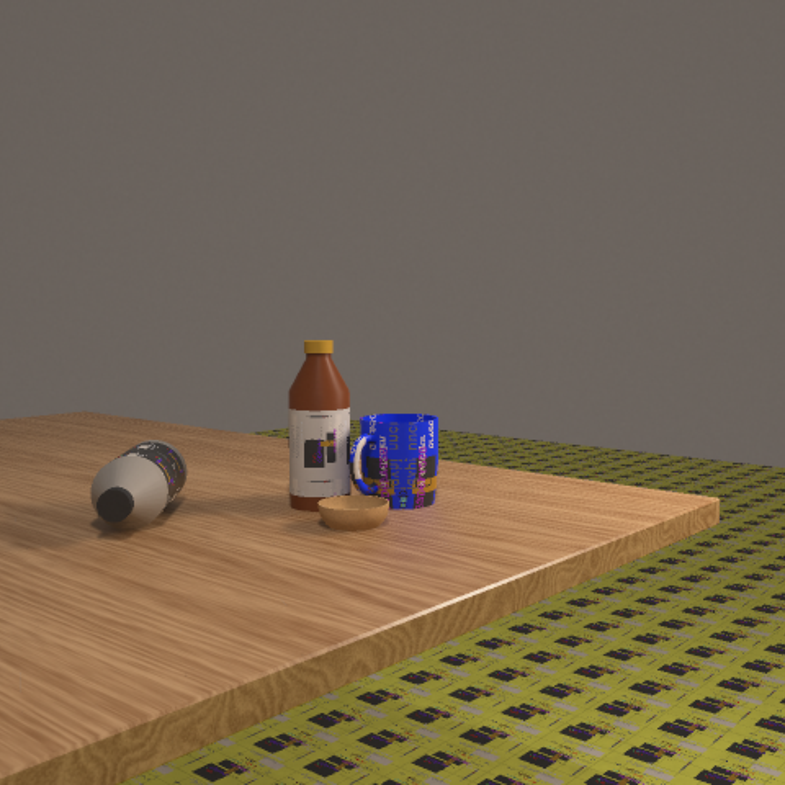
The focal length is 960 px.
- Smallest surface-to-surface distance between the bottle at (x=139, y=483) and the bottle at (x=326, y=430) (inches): 4.4
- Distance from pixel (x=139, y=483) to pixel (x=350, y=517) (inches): 7.8
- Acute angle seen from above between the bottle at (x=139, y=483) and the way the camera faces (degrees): 2
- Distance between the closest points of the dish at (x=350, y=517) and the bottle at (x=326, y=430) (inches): 1.4
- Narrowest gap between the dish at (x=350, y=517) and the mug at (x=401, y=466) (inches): 0.6
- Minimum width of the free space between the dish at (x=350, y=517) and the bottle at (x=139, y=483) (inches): 5.7
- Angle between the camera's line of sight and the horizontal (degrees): 5
